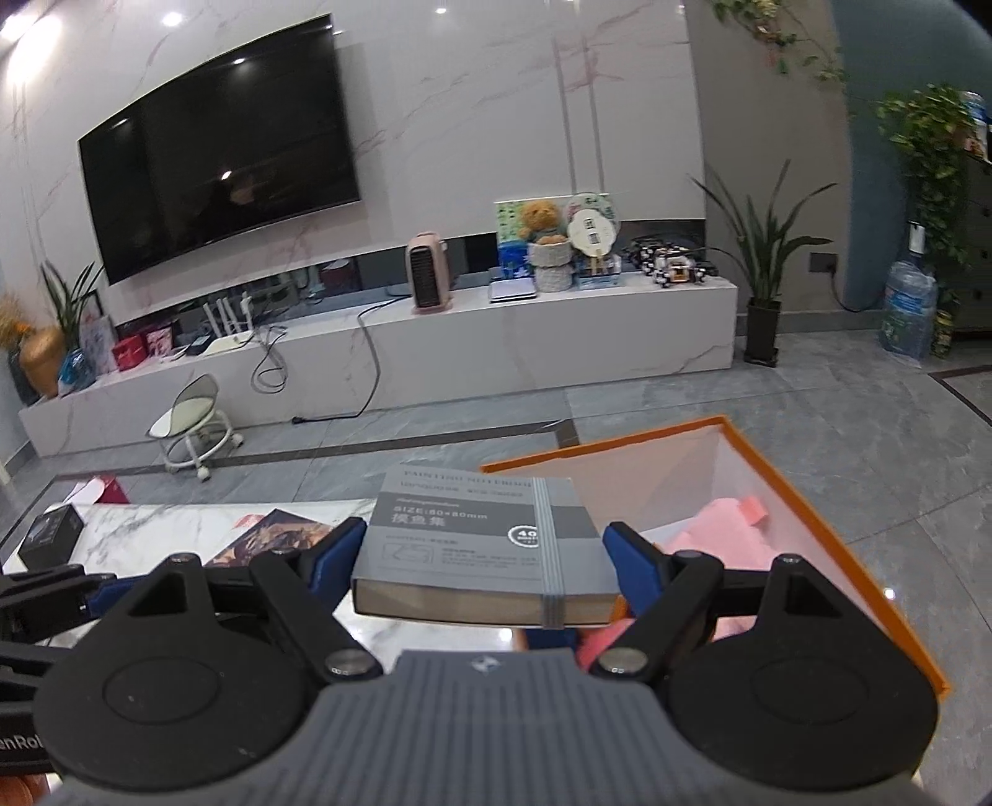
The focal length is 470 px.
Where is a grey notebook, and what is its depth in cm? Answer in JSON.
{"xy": [478, 546], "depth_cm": 13.2}
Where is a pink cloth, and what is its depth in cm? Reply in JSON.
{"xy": [713, 534], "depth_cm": 31.9}
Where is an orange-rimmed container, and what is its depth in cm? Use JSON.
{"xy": [802, 533], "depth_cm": 26.0}
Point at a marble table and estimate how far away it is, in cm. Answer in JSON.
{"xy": [155, 527], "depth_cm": 50.4}
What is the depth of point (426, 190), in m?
1.429
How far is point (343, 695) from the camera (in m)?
0.045
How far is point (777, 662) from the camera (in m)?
0.049
